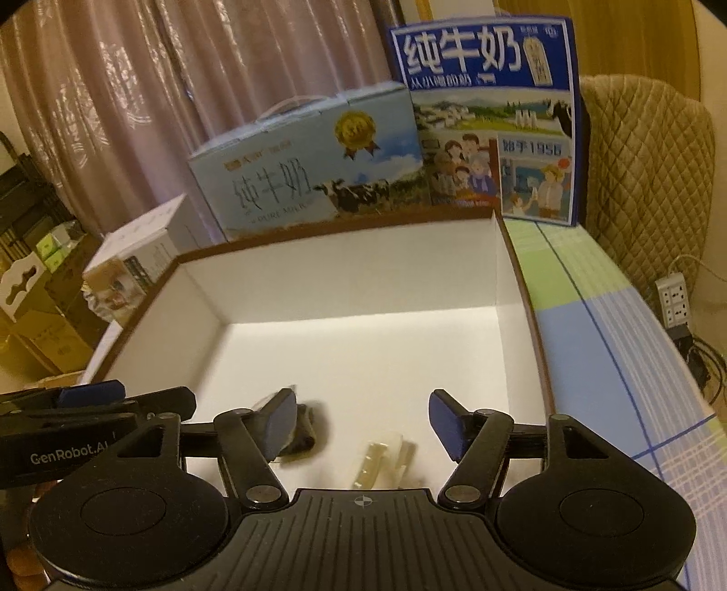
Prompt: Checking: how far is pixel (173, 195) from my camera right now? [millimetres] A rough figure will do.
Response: About 1296 mm

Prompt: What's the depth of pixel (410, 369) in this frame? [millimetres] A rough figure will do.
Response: About 305 mm

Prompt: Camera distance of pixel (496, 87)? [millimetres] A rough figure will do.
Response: About 309 mm

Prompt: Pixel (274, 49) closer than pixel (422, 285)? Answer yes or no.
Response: No

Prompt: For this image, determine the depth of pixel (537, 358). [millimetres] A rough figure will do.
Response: About 156 mm

